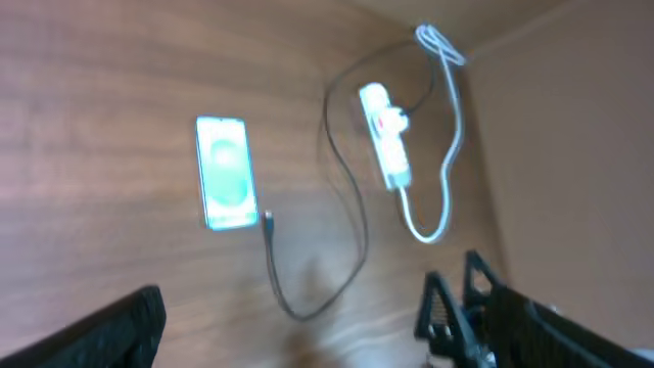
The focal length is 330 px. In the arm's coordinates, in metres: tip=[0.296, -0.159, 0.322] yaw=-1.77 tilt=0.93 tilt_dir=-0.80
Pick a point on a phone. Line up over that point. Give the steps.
Phone: at (228, 193)
Going straight down, the gripper lands at: (135, 281)
Error right in the image ≈ 0.094 m
Error up in the image ≈ 0.113 m
Image right, in the arm's axes = (cos(yaw), sin(yaw)) = (cos(-1.77), sin(-1.77)) = (-0.198, -0.980)
Image up, in the arm's axes = (-sin(yaw), cos(yaw)) = (0.980, -0.198)
Move = error right × image right + error up × image up = 0.094 × (-0.198, -0.980) + 0.113 × (0.980, -0.198) = (0.092, -0.114) m
New position = tip + move = (0.296, -0.159) + (0.092, -0.114) = (0.388, -0.273) m
Length of the move = √(0.092² + (-0.114)²) = 0.146 m
Already lined up (within 0.02 m)? 0.146 ≥ 0.02, so no
